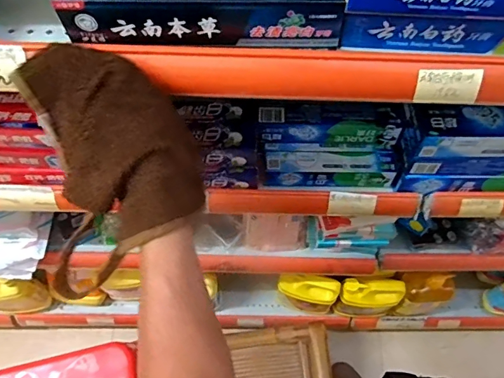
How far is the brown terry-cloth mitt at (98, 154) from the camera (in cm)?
36.5
